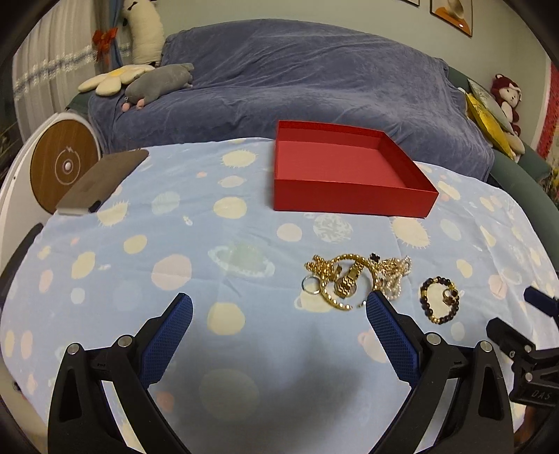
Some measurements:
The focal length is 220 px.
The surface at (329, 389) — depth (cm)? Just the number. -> 13.8
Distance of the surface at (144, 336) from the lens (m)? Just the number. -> 0.068
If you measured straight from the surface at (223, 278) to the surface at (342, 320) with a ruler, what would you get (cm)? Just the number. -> 12.2
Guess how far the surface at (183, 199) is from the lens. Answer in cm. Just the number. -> 29.1
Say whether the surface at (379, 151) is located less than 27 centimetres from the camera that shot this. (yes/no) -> No
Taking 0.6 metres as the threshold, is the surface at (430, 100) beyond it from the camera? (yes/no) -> Yes
